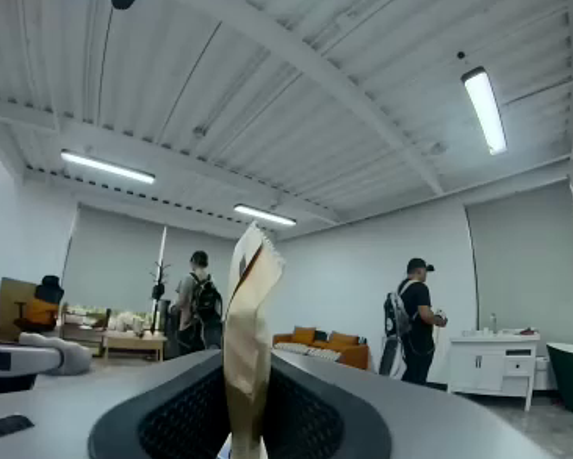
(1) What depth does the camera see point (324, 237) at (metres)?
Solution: about 5.00 m
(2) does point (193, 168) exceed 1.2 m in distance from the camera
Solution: yep
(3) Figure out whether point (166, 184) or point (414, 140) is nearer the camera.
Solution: point (414, 140)
